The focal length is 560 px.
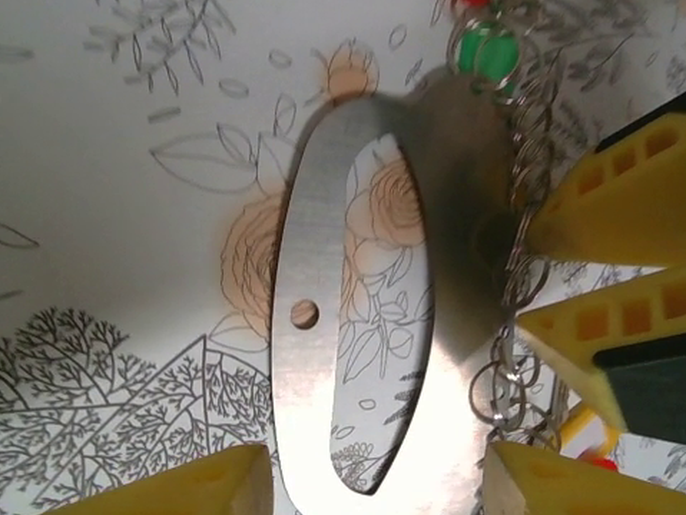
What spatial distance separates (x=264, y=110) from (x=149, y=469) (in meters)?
0.093

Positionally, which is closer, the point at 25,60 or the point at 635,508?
the point at 635,508

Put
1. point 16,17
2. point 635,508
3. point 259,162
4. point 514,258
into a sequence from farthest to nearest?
1. point 514,258
2. point 259,162
3. point 16,17
4. point 635,508

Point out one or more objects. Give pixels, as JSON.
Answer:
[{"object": "keyring", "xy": [300, 249]}]

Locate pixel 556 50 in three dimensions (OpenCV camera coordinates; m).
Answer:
(0.078, -0.075, 0.199)

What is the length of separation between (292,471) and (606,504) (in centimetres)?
9.7

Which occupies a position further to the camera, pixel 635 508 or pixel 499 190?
pixel 499 190

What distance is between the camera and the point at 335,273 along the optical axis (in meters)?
0.156

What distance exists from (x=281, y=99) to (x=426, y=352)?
8.6 centimetres

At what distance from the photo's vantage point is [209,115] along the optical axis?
0.139 metres

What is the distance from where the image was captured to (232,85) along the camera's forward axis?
0.467 ft

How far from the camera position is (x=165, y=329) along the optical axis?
0.135m

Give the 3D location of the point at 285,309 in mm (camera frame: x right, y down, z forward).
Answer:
(-15, 14, 149)

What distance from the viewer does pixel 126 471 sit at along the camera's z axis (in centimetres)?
13.0

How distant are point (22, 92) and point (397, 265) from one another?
10.3cm

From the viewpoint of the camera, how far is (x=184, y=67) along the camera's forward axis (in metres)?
0.136

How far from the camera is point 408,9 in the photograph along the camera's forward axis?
0.168m

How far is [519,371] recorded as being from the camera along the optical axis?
0.190 meters
